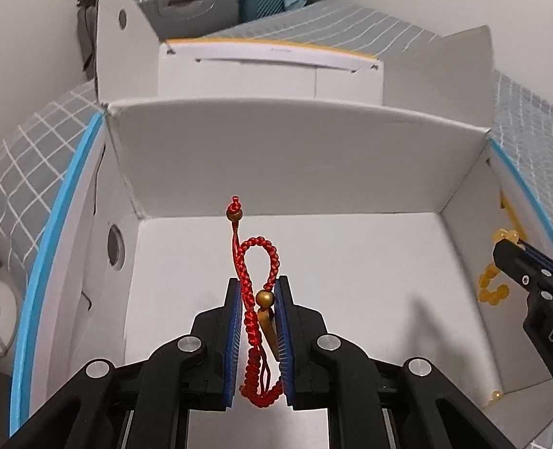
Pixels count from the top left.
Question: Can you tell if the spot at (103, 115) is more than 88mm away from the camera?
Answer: Yep.

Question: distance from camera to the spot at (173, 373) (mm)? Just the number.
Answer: 60

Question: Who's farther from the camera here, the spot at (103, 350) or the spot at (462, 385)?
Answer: spot at (462, 385)

